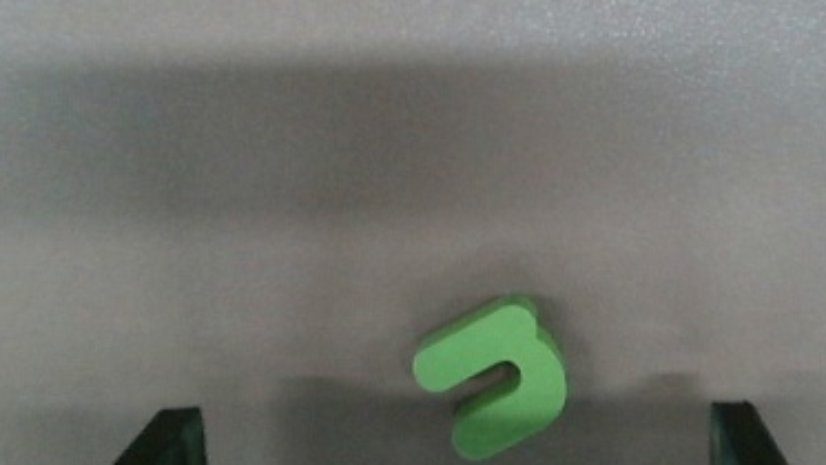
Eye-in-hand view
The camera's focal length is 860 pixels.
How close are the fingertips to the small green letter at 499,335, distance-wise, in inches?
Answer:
1.0 in
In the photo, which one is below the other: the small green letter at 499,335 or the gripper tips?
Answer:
the gripper tips
